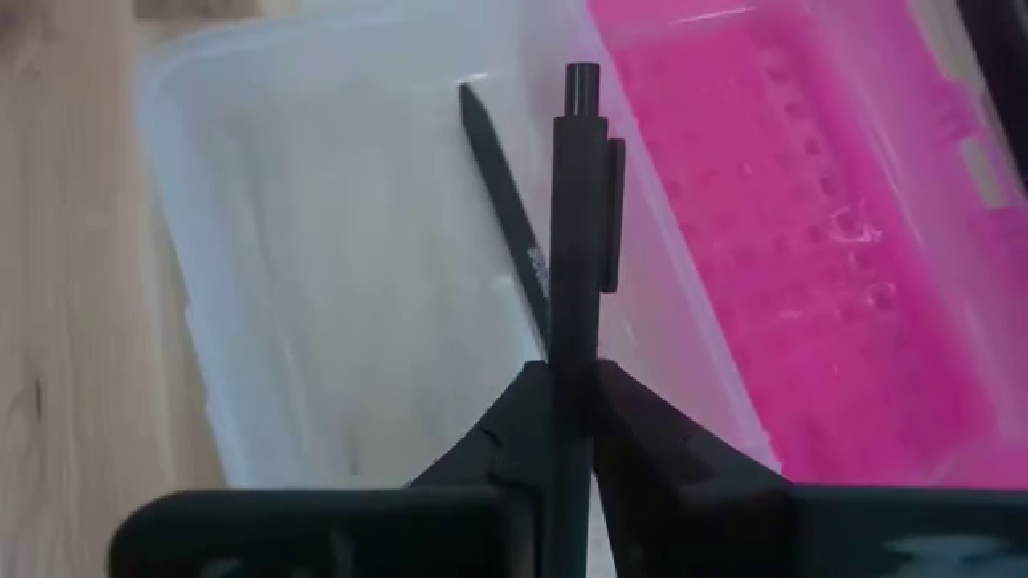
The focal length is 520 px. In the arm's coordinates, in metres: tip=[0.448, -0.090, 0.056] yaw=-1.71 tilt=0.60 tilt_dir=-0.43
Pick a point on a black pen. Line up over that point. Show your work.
Black pen: pixel (580, 241)
Going straight down, the gripper lands at: (509, 390)
Error right in the picture: about -0.002 m
Error up in the picture: about 0.025 m
Picture right, in the arm's axes = (cos(yaw), sin(yaw)) = (cos(-1.71), sin(-1.71)) = (-0.139, -0.990)
Picture up, in the arm's axes = (-sin(yaw), cos(yaw)) = (0.990, -0.139)
Move = error right * picture right + error up * picture up = -0.002 * (-0.139, -0.990) + 0.025 * (0.990, -0.139) = (0.025, -0.001) m
Goal = tip + move = (0.448, -0.090) + (0.025, -0.001) = (0.473, -0.091) m
Length of the move = sqrt(0.025^2 + (-0.001)^2) = 0.025 m
Lined up before moving (within 0.02 m)? 0.025 >= 0.02, so no
